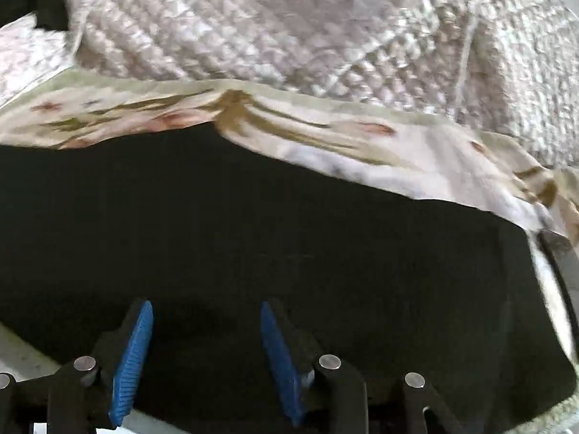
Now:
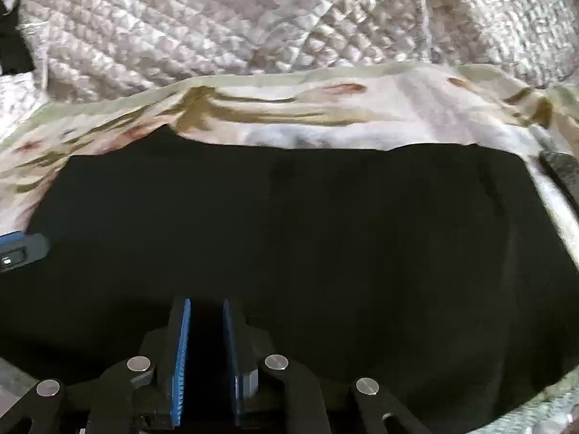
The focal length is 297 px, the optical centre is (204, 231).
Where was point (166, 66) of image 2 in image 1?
[205, 61]
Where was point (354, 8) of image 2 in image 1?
[398, 54]
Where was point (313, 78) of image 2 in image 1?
[346, 109]
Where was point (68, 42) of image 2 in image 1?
[111, 12]
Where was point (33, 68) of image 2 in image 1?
[68, 29]
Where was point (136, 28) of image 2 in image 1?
[183, 16]
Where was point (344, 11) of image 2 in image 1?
[389, 54]
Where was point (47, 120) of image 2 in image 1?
[71, 85]
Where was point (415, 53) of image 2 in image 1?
[443, 109]
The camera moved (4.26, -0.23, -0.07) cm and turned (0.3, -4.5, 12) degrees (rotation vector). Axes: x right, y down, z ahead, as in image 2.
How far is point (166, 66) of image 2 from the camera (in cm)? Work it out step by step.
In image 1: (205, 61)
Lens distortion: too large to triangulate
Depth: about 48.0 cm
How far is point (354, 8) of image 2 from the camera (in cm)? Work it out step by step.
In image 1: (398, 54)
Lens distortion: too large to triangulate
Depth: about 33.0 cm
